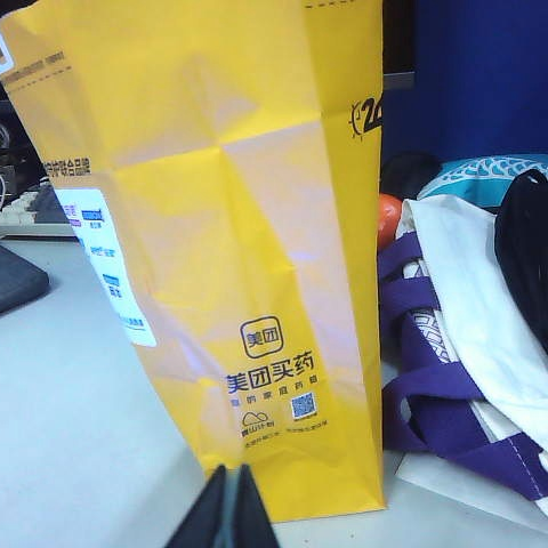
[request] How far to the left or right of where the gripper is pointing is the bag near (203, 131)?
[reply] Approximately 1.0 in to the left.
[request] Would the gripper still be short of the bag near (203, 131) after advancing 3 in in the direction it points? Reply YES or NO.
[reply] YES
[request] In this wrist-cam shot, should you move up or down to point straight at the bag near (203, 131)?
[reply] Up in the wrist-cam view.
